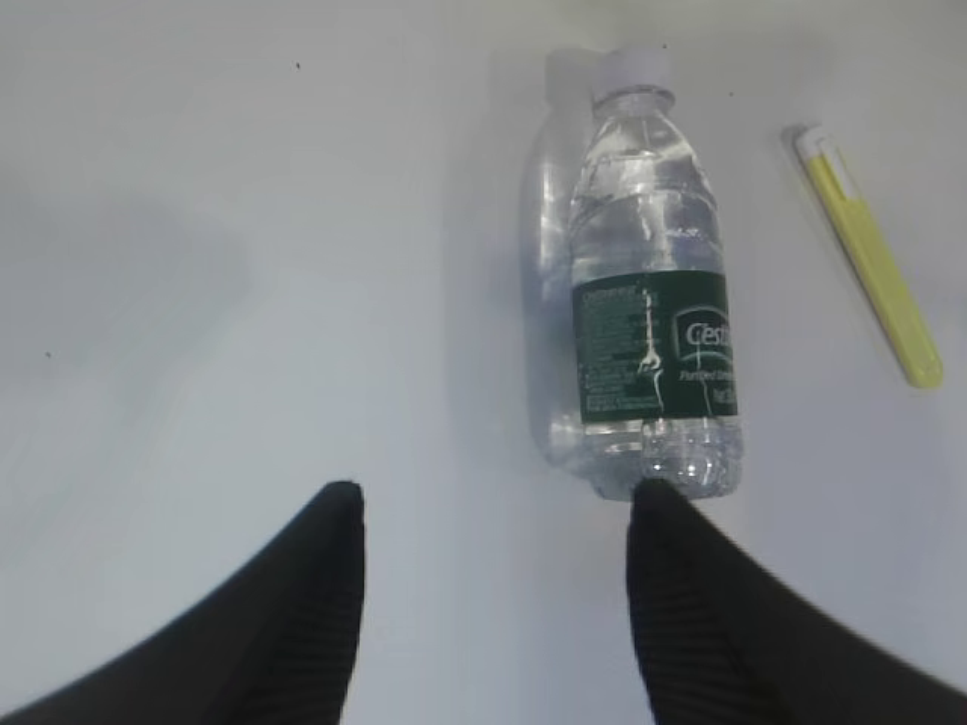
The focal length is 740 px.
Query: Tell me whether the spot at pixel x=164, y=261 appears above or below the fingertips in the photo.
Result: above
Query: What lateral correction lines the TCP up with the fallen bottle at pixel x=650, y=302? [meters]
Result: 0.057 meters right
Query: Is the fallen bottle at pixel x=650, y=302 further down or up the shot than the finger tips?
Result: up
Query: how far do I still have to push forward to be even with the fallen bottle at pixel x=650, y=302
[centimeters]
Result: 15.4 centimeters
